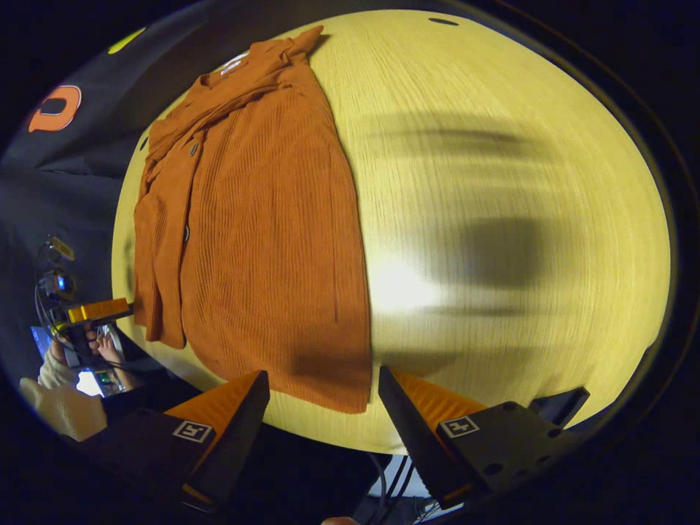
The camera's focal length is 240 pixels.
The spot at pixel [351, 289] — depth?
15.1 cm
The spot at pixel [367, 413] — depth?
14.5 cm
Say whether the spot at pixel [380, 257] sits closer to the lens than the spot at pixel [214, 364] does. (yes/no)
yes
How far is the spot at pixel [497, 275] from me, looking through this camera?
12.2 cm
What's the as-the-crow-flies distance from the spot at pixel [367, 413] to the spot at pixel [497, 275]?
14.4 cm
Okay, the spot at pixel [293, 253] versus the spot at pixel [496, 208]: which one's closer to the camera?
the spot at pixel [496, 208]
